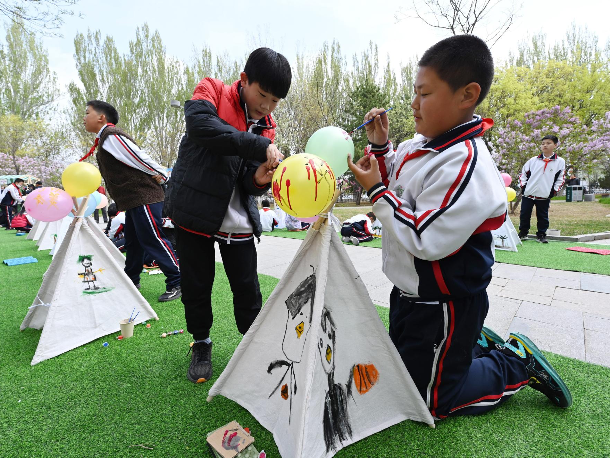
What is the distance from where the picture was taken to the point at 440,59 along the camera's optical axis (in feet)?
4.45

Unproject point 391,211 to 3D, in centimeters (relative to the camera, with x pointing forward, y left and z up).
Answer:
(134, -35, 7)

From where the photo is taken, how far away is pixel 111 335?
267 centimetres

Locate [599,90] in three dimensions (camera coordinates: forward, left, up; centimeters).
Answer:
(1668, -1460, 686)

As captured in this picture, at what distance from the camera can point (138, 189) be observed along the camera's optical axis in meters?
3.21

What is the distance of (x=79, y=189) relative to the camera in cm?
273

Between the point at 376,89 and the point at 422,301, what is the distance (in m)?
22.2

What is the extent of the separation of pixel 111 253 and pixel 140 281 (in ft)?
3.22

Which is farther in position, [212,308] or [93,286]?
[212,308]

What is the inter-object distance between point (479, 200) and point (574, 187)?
2566cm

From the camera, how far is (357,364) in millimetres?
1480

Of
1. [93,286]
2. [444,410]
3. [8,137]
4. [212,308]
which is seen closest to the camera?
[444,410]

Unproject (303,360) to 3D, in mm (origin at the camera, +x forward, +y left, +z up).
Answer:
(1358, 7, -541)

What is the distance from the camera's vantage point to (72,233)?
8.67 ft

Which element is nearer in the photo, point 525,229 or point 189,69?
point 525,229

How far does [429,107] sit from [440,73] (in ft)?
0.44

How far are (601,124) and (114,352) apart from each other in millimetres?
17615

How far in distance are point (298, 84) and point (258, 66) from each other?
65.3ft

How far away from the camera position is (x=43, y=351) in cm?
228

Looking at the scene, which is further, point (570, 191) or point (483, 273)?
point (570, 191)

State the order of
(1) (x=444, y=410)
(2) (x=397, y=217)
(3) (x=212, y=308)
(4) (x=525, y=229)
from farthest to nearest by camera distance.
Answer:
1. (4) (x=525, y=229)
2. (3) (x=212, y=308)
3. (1) (x=444, y=410)
4. (2) (x=397, y=217)

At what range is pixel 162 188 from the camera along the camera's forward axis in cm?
347

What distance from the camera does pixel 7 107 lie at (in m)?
22.1
